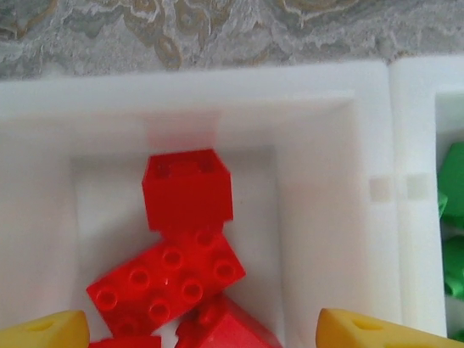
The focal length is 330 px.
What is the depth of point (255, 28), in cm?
16.4
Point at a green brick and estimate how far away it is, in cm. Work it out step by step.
Location: (451, 173)
Edges: (450, 147), (450, 224)
Apparent size = 224 - 147 = 77 px
Actual size ≈ 3.8 cm
Depth = focal length · actual size / apparent size = 330 · 3.8 / 77 = 16.3 cm
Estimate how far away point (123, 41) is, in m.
0.162
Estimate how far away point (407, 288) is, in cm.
8.9
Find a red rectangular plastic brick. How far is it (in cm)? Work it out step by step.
Location: (187, 267)
Edges: (103, 318), (227, 244)
Apparent size = √((227 - 103)² + (318 - 244)²) = 144 px
Actual size ≈ 6.1 cm
Depth = focal length · actual size / apparent size = 330 · 6.1 / 144 = 14.0 cm
